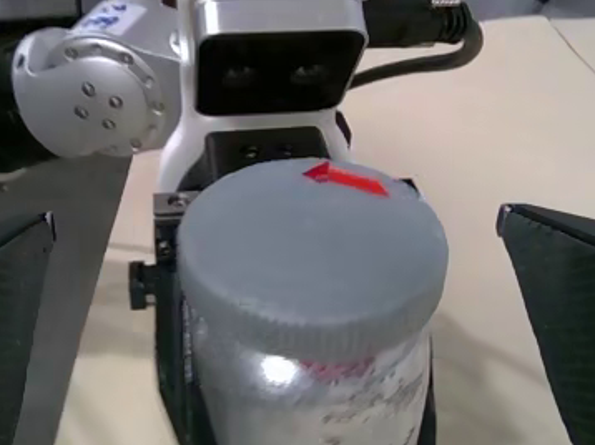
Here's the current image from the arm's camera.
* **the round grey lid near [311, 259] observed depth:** 11 cm
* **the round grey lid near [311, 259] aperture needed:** 5 cm
